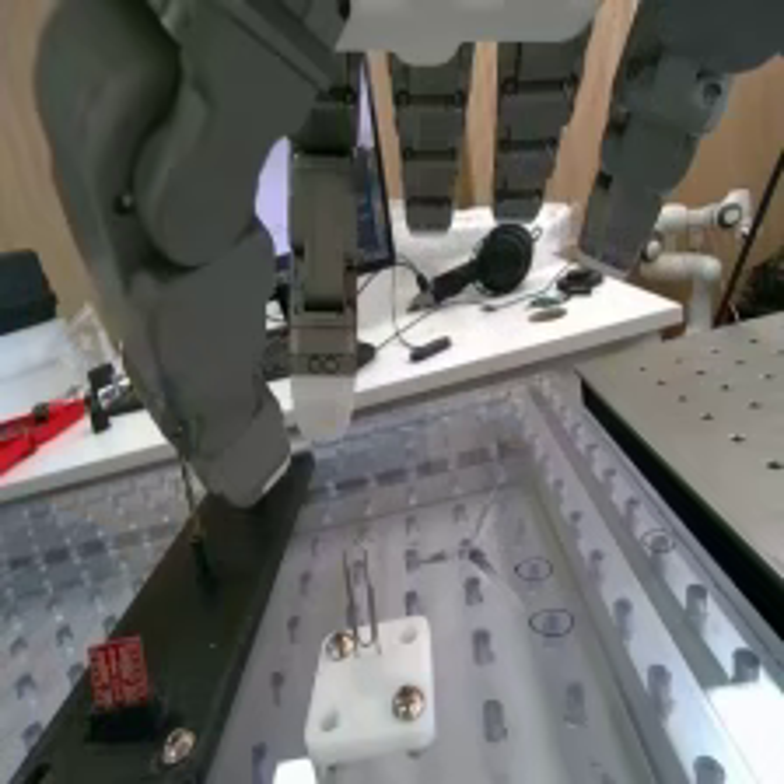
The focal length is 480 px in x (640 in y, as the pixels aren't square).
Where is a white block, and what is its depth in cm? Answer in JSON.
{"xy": [358, 722], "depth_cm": 14.3}
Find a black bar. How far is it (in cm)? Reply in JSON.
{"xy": [208, 603], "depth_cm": 20.7}
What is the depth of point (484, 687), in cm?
15.1
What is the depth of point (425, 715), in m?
0.14
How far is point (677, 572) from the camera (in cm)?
17.1
